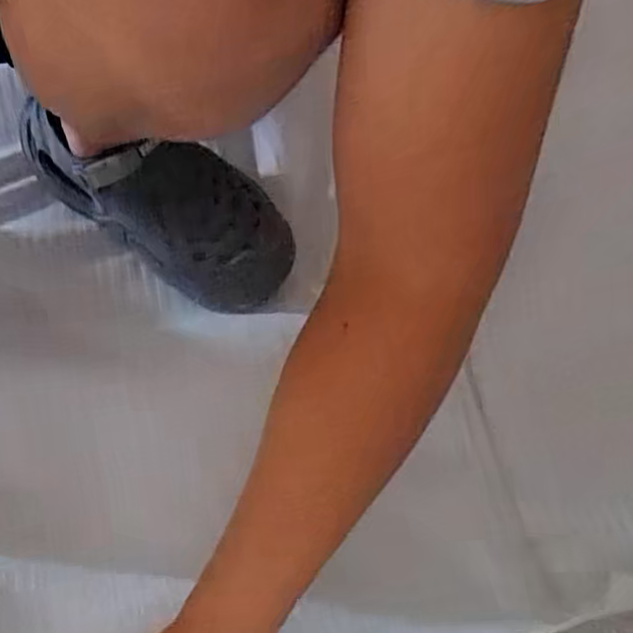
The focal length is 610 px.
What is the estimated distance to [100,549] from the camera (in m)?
0.433

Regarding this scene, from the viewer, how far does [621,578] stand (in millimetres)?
447

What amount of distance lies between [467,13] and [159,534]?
0.382m

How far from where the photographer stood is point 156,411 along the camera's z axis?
1.631ft

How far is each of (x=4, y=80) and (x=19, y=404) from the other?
1.252 feet

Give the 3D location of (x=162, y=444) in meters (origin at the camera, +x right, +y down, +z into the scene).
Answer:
(-0.130, 0.108, 0.487)

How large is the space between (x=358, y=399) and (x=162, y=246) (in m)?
0.301

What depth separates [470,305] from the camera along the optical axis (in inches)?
12.31

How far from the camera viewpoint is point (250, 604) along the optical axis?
0.322 m

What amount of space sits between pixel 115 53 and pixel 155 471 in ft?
1.128

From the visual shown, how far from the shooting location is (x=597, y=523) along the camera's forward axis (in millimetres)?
537

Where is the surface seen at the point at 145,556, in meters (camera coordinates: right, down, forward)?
(-0.135, 0.191, 0.440)

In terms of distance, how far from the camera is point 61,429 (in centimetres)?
48.1

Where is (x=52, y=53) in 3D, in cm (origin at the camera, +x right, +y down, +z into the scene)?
(-9.9, -9.3, 23.4)

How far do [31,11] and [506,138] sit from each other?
0.183m

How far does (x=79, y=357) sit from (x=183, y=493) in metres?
0.156

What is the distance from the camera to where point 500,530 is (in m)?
0.507

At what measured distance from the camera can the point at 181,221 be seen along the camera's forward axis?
548 millimetres
